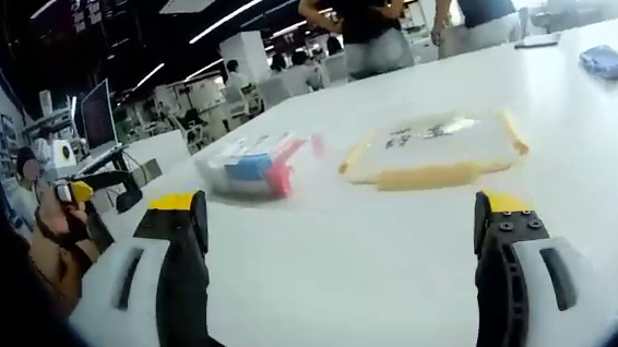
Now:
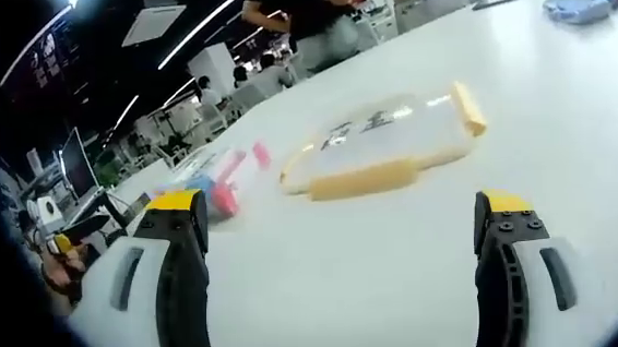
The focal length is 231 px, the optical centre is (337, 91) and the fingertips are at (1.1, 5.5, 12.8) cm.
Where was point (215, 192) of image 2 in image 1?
[272, 172]
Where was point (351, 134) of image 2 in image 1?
[413, 140]
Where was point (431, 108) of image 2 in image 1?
[482, 127]
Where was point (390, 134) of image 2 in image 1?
[449, 144]
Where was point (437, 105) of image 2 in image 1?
[487, 125]
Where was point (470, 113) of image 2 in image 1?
[517, 135]
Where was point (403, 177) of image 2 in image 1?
[461, 179]
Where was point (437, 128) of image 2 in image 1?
[489, 144]
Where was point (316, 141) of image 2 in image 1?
[375, 140]
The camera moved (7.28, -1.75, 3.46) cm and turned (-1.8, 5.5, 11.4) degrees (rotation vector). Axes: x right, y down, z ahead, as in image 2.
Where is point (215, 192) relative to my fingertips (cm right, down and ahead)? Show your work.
Match in image 1: (272, 172)
Lens distortion: too large to triangulate
Estimated depth ~ 27.2 cm
Right of the camera ~ -17.3 cm
Down from the camera ~ 14.4 cm
Offset = (right, down, depth) - fingertips = (-17.3, 14.4, 27.2) - (1.1, 5.5, 12.8) = (-18.4, 8.9, 14.4) cm
Would the fingertips close on that exact spot? no
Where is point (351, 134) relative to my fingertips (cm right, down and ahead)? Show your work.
Match in image 1: (413, 140)
Lens distortion: too large to triangulate
Estimated depth ~ 30.9 cm
Right of the camera ~ 1.9 cm
Down from the camera ~ 5.9 cm
Offset = (right, down, depth) - fingertips = (1.9, 5.9, 30.9) - (1.1, 5.5, 12.8) = (0.8, 0.4, 18.1) cm
Would the fingertips close on that exact spot? no
